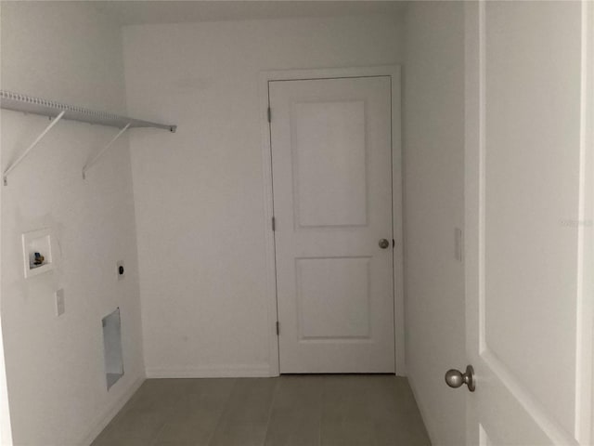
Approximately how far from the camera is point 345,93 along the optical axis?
3408 mm

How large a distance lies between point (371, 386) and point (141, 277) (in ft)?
5.90

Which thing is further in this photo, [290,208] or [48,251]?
[290,208]

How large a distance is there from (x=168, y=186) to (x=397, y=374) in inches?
82.7

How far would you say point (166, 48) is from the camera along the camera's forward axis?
345 centimetres

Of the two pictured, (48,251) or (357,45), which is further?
(357,45)

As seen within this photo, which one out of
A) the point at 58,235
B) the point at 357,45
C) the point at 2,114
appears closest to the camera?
the point at 2,114

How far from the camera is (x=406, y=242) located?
3.38 metres

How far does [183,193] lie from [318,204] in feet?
3.16

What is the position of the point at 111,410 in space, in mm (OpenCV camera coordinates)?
(-1143, 1154, 3092)

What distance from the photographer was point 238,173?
351cm

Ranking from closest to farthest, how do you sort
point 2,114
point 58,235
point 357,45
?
point 2,114 < point 58,235 < point 357,45

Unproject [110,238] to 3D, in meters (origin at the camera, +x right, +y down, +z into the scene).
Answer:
(-1.18, 0.10, 3.18)

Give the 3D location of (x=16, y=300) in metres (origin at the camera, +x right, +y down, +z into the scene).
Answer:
(-1.22, 0.34, 2.17)

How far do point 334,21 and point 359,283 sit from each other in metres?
1.80

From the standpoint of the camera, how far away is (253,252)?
11.7 ft

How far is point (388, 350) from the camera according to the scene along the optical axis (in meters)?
3.57

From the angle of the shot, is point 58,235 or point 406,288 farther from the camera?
point 406,288

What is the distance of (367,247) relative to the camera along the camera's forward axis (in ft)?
11.5

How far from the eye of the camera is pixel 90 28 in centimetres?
298

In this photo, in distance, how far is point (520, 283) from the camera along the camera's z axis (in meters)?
0.90

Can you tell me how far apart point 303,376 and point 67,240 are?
6.20ft

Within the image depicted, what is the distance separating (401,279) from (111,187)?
6.67 feet
